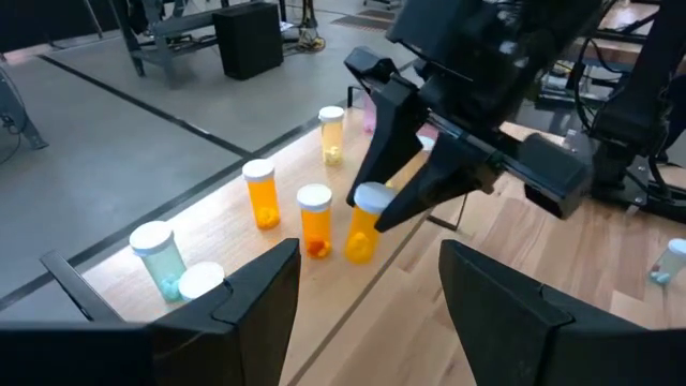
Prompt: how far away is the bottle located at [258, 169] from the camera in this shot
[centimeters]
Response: ~28.6 cm

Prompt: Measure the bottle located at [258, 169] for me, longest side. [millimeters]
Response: ~62 mm

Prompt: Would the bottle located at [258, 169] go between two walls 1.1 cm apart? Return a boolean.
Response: False

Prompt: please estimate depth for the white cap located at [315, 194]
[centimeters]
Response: ~26.0 cm

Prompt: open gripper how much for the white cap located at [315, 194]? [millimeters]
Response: ~26 mm

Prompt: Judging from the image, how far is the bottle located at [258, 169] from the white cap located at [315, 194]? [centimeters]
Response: ~5.9 cm

